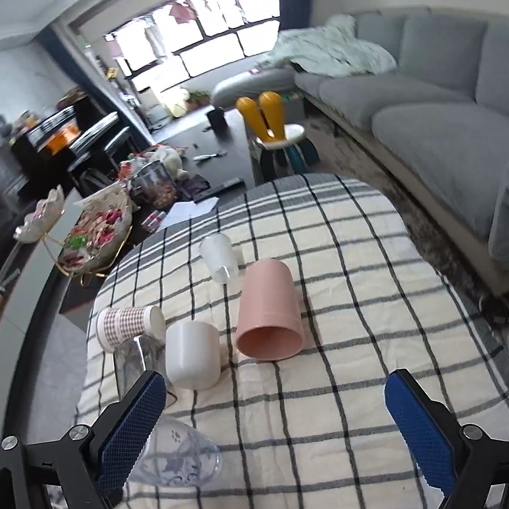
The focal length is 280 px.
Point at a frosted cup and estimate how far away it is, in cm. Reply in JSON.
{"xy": [216, 248], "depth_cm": 41.2}
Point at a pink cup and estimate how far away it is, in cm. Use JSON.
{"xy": [269, 310], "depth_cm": 28.7}
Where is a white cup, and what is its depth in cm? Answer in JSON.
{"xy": [193, 342], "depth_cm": 30.7}
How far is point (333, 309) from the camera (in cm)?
34.5
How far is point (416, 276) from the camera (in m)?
0.335
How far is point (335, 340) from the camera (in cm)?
32.1
